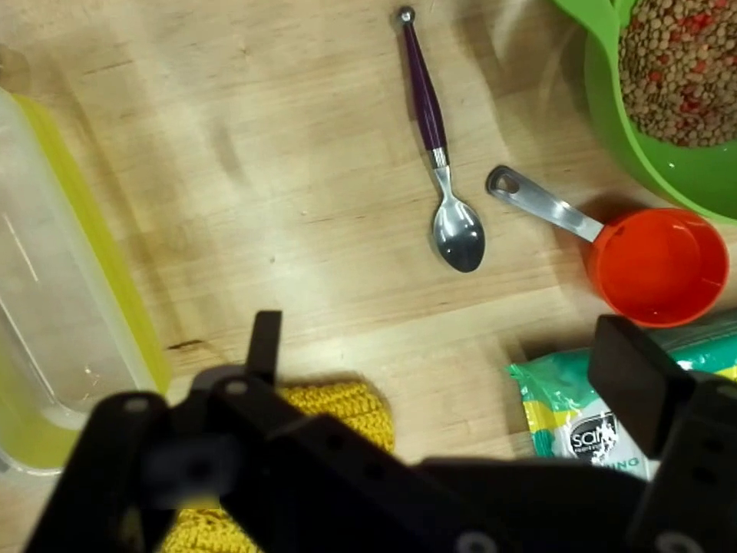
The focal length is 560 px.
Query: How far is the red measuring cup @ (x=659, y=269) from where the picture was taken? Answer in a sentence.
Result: The distance from the camera to the red measuring cup @ (x=659, y=269) comes out to 15.1 in.
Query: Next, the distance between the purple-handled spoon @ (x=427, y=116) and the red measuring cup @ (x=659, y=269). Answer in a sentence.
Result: The direct distance between the purple-handled spoon @ (x=427, y=116) and the red measuring cup @ (x=659, y=269) works out to 7.3 in.
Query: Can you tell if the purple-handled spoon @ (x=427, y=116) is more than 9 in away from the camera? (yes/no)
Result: yes
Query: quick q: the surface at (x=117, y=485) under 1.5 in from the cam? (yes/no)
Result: no
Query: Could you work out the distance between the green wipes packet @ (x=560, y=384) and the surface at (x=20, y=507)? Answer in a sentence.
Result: Between the green wipes packet @ (x=560, y=384) and the surface at (x=20, y=507), the distance is 16.0 in.
